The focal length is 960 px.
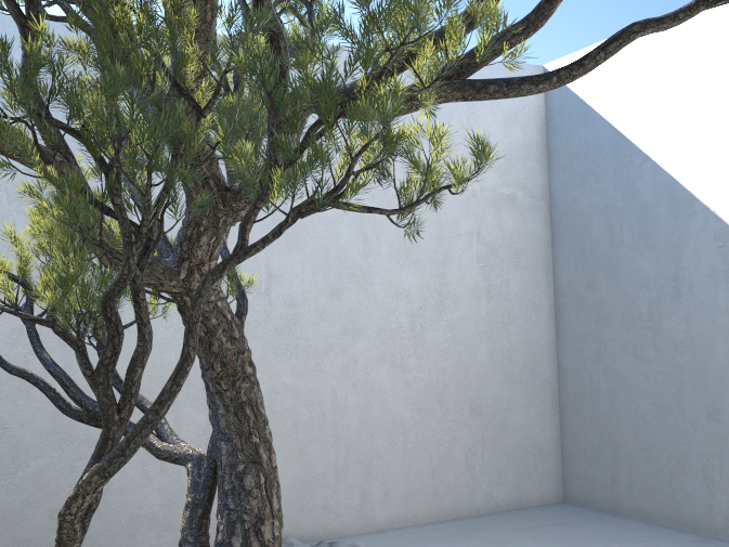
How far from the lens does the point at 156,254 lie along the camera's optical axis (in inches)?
90.4

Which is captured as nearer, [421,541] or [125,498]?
[125,498]

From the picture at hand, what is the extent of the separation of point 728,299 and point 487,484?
5.98 ft

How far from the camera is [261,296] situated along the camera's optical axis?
516 cm

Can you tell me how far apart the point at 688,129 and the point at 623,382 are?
147cm

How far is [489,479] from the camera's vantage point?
18.8 ft

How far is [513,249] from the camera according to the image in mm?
5927

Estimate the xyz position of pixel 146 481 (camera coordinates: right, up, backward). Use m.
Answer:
(-1.10, -1.05, -4.81)

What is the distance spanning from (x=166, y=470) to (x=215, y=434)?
2967 millimetres

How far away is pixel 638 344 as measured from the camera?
5387 millimetres

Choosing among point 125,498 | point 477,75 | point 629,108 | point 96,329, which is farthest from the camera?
point 477,75

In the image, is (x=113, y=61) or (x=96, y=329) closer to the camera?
(x=113, y=61)

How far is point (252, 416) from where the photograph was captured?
6.70ft

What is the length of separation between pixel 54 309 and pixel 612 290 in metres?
4.46

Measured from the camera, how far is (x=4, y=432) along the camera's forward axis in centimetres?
452

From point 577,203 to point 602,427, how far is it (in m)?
1.35

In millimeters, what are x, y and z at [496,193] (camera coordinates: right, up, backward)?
(808, 489, -5894)

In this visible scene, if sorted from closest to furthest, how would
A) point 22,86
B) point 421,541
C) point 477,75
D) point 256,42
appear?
point 22,86 → point 256,42 → point 421,541 → point 477,75

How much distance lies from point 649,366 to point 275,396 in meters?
2.07

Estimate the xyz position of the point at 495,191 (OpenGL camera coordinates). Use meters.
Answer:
(0.80, 0.50, -5.89)

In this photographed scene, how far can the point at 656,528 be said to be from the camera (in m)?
5.16

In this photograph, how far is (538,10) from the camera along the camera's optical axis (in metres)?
1.55

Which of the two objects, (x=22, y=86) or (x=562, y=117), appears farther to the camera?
(x=562, y=117)
